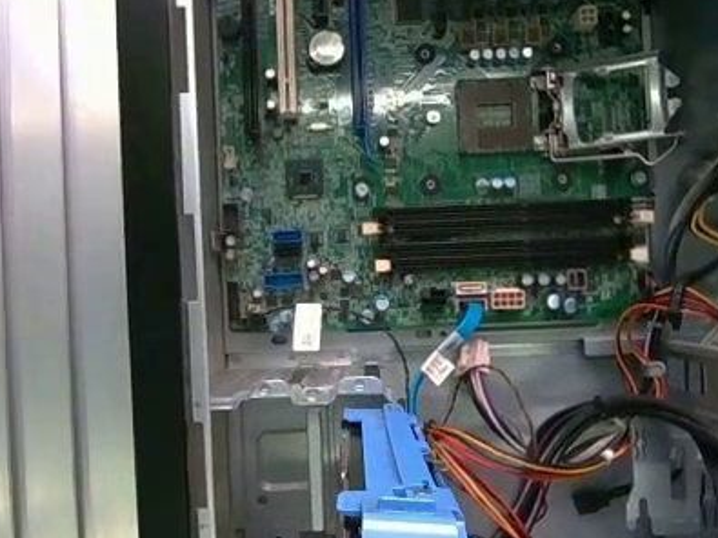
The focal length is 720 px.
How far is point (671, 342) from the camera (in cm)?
37.6
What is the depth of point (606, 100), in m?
0.405
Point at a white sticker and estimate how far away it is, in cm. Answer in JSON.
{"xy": [306, 317], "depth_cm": 35.5}
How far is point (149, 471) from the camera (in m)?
0.256
